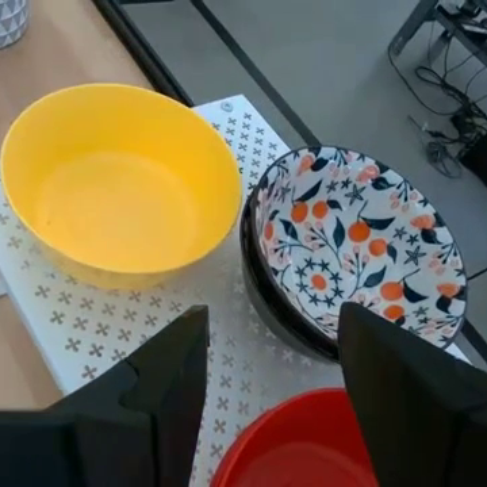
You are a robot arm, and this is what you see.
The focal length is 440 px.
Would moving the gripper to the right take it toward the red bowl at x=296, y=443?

yes

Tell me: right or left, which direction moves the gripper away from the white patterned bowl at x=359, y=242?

left

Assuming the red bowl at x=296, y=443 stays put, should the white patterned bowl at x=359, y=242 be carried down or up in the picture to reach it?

down

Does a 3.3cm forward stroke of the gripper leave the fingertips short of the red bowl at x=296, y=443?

yes

